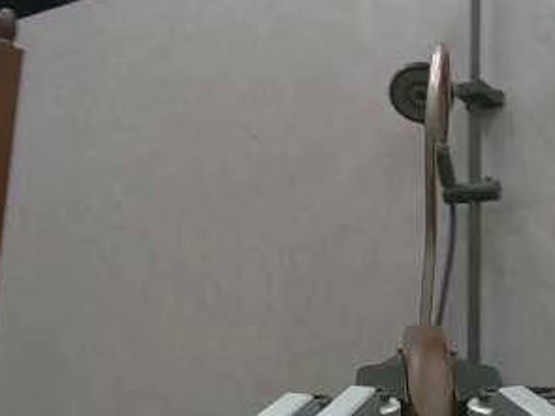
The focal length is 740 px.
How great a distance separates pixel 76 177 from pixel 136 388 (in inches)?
24.60

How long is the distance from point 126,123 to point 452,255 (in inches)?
40.02

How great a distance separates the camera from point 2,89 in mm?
877

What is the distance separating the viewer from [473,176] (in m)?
1.31

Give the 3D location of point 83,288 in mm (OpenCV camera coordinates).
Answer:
(-488, 207, 1976)

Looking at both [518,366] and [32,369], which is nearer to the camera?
[518,366]

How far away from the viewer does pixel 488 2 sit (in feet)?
4.66

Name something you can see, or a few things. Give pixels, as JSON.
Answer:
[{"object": "wooden hanger", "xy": [433, 366]}]

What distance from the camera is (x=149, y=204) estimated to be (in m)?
1.89

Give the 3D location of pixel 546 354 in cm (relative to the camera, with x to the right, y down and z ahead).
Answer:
(46.2, 25.3, 121.2)

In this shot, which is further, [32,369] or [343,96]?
[32,369]

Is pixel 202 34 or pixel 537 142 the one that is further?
pixel 202 34

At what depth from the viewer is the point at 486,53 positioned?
1.40 m

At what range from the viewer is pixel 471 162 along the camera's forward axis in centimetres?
131.8

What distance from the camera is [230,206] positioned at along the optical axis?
5.662 feet

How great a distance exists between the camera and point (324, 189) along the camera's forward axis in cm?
157.1

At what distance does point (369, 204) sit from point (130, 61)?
88.6 cm

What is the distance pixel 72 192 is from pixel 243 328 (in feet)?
2.38
